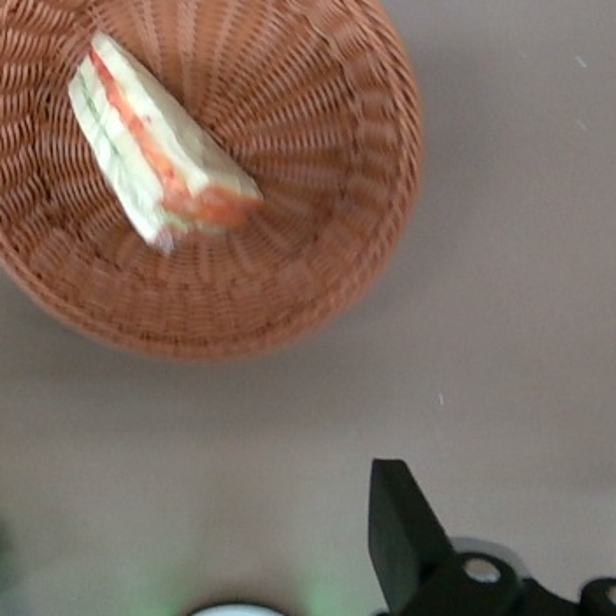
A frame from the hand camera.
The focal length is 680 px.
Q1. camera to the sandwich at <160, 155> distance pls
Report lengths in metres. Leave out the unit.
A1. 0.371

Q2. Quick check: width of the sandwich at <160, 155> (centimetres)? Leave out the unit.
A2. 6.4

